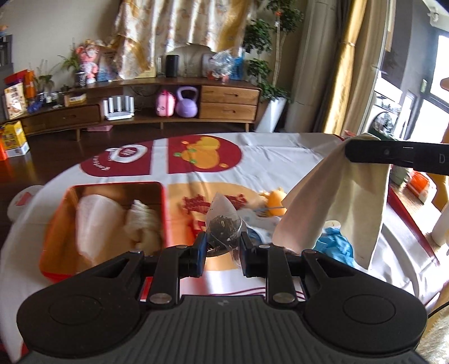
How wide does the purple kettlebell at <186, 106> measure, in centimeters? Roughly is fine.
15
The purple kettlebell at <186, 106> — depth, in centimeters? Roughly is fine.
162
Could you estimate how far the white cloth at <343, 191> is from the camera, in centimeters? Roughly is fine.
16
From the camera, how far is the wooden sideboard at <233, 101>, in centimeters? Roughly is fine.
168
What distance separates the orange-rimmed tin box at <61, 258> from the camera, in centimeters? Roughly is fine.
24
